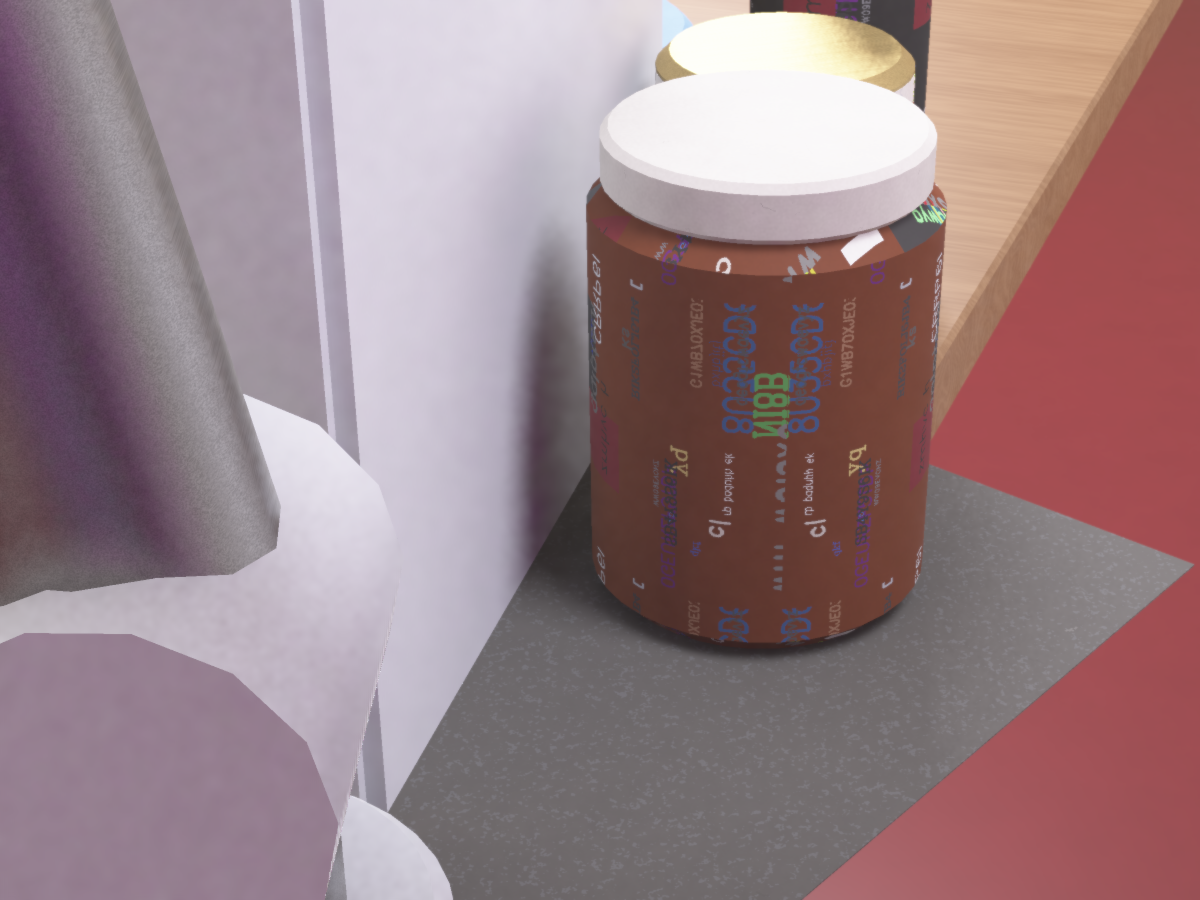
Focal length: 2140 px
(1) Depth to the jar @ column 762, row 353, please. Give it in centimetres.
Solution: About 49.4 cm.
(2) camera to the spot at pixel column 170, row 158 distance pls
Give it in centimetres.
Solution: About 41.5 cm.
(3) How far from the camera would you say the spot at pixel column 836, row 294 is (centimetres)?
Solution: About 48.9 cm.
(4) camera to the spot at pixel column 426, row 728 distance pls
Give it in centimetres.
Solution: About 50.7 cm.
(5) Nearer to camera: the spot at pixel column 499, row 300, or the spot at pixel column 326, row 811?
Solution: The spot at pixel column 326, row 811.
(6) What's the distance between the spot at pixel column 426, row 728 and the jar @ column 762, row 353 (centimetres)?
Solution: About 11.9 cm.
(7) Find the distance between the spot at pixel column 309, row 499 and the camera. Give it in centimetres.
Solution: About 37.7 cm.
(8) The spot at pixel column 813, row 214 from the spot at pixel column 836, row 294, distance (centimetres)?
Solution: About 2.0 cm.
